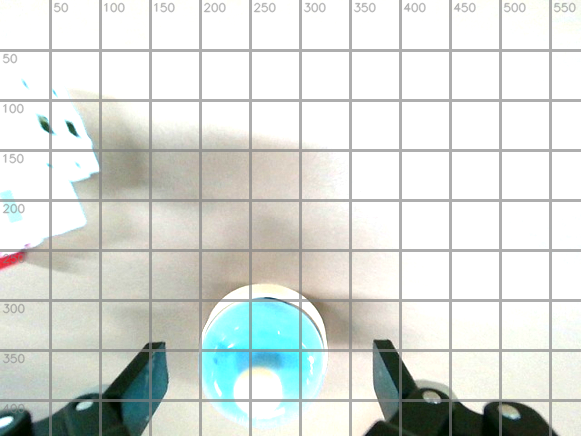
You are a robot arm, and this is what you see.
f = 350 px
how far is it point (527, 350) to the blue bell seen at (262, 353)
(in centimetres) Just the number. 14.5
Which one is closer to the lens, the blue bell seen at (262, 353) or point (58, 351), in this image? blue bell seen at (262, 353)
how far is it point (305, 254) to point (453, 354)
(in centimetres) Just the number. 9.7
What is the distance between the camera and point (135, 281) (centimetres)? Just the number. 18.0
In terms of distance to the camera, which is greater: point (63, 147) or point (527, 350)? point (527, 350)
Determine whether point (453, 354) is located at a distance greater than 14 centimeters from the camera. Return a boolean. true
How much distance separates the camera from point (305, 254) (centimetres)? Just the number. 17.8
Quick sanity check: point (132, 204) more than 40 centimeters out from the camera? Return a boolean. false
